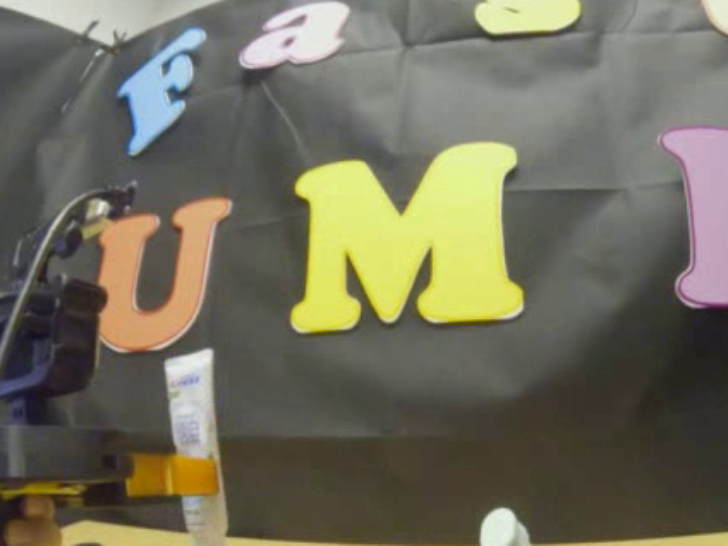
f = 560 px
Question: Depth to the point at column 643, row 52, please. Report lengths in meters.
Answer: The point at column 643, row 52 is at a depth of 0.84 m.

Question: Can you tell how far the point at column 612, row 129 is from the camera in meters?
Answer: From where the picture was taken, the point at column 612, row 129 is about 0.80 m away.

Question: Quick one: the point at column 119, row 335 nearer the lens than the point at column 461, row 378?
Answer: no

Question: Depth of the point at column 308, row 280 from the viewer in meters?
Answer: The depth of the point at column 308, row 280 is 0.89 m.

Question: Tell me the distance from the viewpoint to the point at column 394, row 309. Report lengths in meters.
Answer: Seen from the camera, the point at column 394, row 309 lies at a depth of 0.82 m.

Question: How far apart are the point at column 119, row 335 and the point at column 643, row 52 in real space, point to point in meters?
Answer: Taking depth into account, the point at column 119, row 335 and the point at column 643, row 52 are 1.12 m apart.

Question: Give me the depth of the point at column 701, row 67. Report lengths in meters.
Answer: The camera's distance to the point at column 701, row 67 comes out to 0.77 m.

